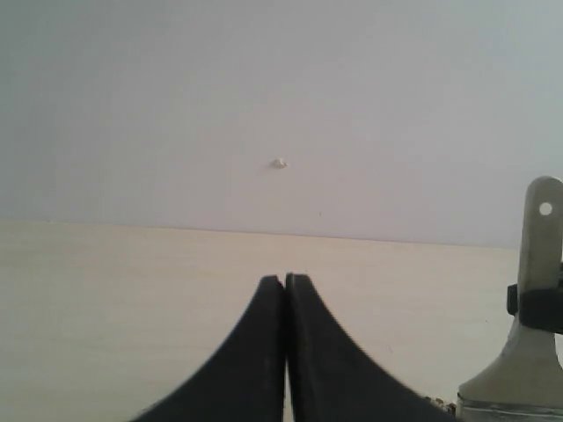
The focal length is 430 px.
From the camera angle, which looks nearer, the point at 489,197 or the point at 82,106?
the point at 82,106

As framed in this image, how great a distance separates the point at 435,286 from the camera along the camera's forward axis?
63.0cm

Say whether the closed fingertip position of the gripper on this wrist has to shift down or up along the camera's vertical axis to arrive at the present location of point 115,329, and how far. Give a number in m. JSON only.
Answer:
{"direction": "down", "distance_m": 0.112}

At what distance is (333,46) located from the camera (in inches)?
24.01

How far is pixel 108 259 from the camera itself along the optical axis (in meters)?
0.583

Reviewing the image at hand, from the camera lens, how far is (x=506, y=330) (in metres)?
0.546

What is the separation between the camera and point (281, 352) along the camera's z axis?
3.51 inches

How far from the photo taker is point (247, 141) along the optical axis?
0.655 meters

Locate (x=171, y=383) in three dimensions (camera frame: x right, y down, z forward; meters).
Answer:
(-0.098, 0.174, 0.395)

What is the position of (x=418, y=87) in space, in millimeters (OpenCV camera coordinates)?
(206, -155, 649)

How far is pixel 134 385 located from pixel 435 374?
0.296 meters

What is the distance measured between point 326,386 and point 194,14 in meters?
0.582

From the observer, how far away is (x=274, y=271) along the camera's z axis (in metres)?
0.612

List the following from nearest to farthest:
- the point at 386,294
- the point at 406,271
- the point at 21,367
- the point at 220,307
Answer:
the point at 21,367, the point at 220,307, the point at 386,294, the point at 406,271

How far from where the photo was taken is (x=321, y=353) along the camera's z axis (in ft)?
0.254

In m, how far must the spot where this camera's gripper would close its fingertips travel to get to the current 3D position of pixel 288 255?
0.547

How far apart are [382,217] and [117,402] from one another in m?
0.500

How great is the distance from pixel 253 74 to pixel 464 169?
37.7 centimetres

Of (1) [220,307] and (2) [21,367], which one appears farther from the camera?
(1) [220,307]

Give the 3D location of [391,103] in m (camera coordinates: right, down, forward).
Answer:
(0.169, -0.133, 0.654)

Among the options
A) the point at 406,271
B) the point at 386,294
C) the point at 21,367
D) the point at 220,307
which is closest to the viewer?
the point at 21,367

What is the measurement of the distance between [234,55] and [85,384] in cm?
43.2

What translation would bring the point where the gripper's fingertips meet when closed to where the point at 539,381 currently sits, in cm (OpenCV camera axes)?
(14.2, 7.3, 12.1)

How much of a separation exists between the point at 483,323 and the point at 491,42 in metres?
0.395

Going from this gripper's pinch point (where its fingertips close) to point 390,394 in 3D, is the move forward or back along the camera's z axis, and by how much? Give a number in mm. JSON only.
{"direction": "back", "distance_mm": 56}

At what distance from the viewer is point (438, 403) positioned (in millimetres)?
402
